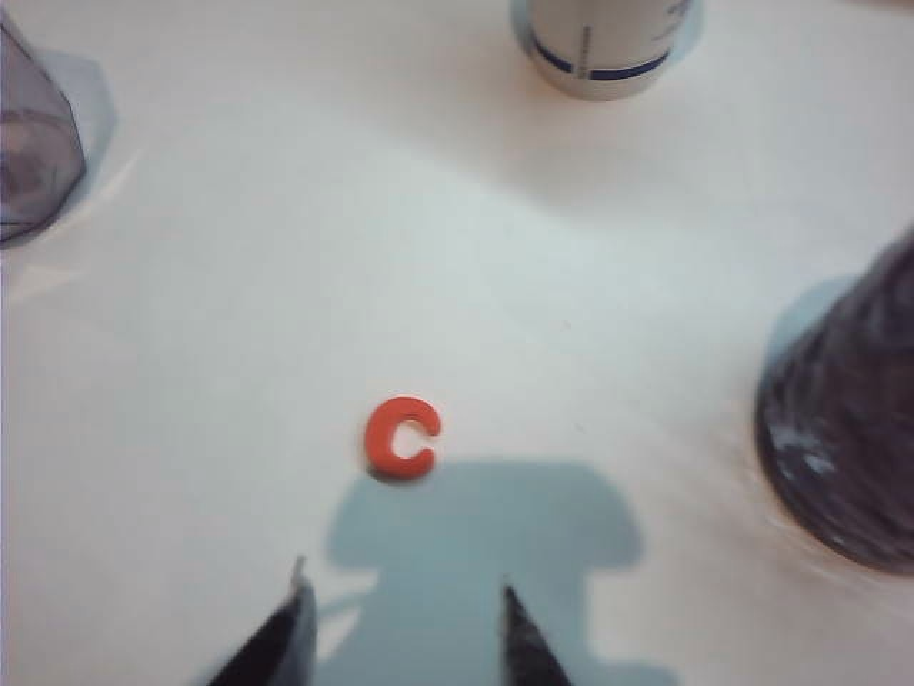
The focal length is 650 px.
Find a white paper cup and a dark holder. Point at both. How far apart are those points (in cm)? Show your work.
White paper cup: at (597, 49), depth ≈ 21.8 cm
Dark holder: at (836, 399), depth ≈ 14.6 cm
Difference in the image plane ≈ 11.7 cm
Depth difference = 21.8 - 14.6 = 7.2 cm
Straight-line distance = √(difference in the image plane² + depth difference²) = √(11.7² + 7.2²) = 13.7 cm
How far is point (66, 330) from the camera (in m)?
0.21
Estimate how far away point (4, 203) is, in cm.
21.2
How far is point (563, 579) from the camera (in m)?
0.18
